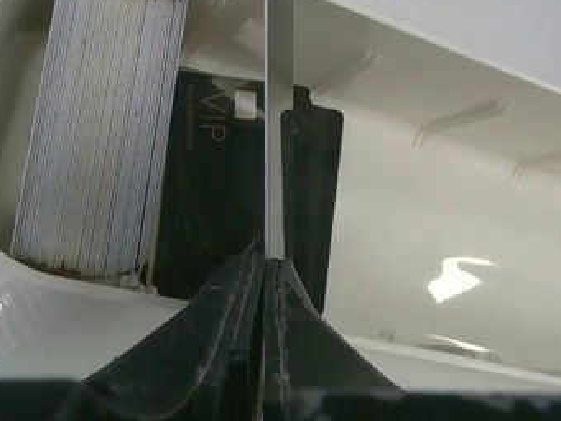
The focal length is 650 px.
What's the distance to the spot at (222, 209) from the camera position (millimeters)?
239 millimeters

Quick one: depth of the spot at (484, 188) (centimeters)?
29.4 centimeters

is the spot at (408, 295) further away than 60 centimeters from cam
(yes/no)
no

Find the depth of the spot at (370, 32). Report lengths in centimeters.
20.2 centimeters

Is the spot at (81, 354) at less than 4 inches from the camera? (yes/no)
no

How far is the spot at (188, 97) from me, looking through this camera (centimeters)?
24.1 centimeters

